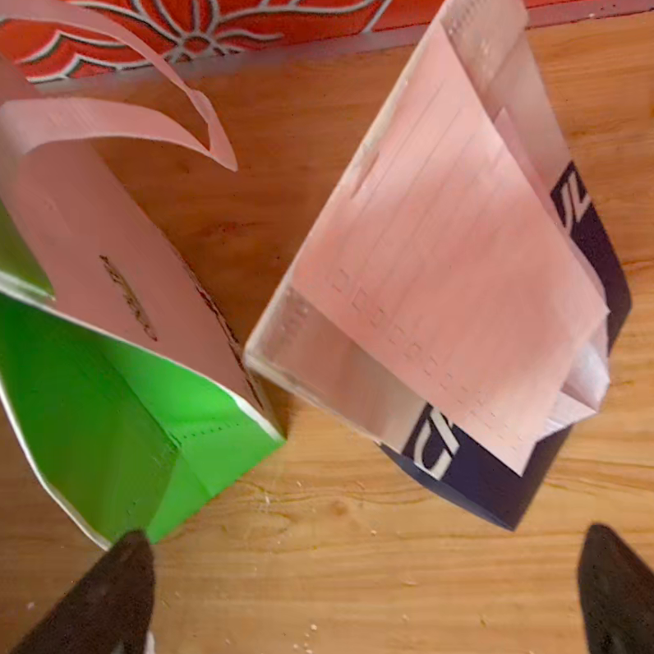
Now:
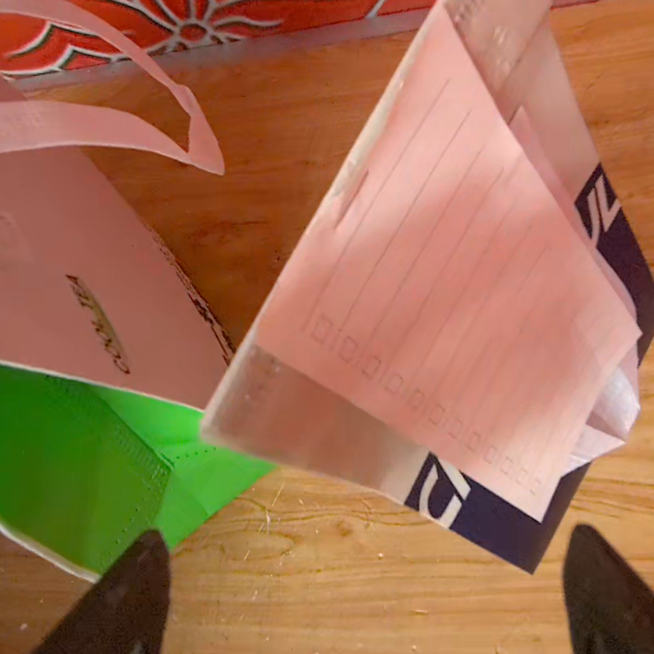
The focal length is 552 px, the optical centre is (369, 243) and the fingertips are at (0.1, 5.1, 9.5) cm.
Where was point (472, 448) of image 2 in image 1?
[460, 401]
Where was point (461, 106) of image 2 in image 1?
[453, 104]
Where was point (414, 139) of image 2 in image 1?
[415, 129]
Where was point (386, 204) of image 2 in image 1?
[393, 181]
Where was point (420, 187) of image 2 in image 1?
[419, 168]
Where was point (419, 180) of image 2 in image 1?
[419, 162]
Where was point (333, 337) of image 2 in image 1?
[348, 288]
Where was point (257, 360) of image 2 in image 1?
[291, 299]
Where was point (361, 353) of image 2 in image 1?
[370, 305]
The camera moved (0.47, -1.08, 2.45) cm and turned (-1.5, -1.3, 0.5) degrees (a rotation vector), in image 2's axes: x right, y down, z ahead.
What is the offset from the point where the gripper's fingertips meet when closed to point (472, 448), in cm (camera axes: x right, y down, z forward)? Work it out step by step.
In image 1: (460, 401)
Lens distortion: small
Corrected for the turn = (460, 401) rotated by (1.5, 1.3, -0.5) degrees = (474, 385)
Parallax in y = 385 − 448 = -63 px
Pixels from centre = 385 − 243 = 142 px
Depth = (focal length × move down − pixels from centre × move ahead) ÷ parallax = (552 × (-1.08) − 142 × 2.45) ÷ (-63) = (-596.16 − 347.9) ÷ (-63) = -944.06 ÷ (-63) = 15.0 cm
Right of the camera ≈ 2.8 cm
Down from the camera ≈ 5.2 cm
Offset = (right, down, depth) − fingertips = (2.8, 5.2, 15.0) − (0.1, 5.1, 9.5) = (2.7, 0.1, 5.5) cm
Between the fingers? no
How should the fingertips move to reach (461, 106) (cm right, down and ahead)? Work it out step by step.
In image 1: (453, 104)
Lens distortion: small, but non-square pixels can throw off triangulation
Depth by eye ≈ 11.8 cm
Right of the camera ≈ 2.0 cm
Down from the camera ≈ -2.7 cm
Offset = (right, down, depth) − fingertips = (2.0, -2.7, 11.8) − (0.1, 5.1, 9.5) = (1.9, -7.8, 2.3) cm
Between the fingers? no
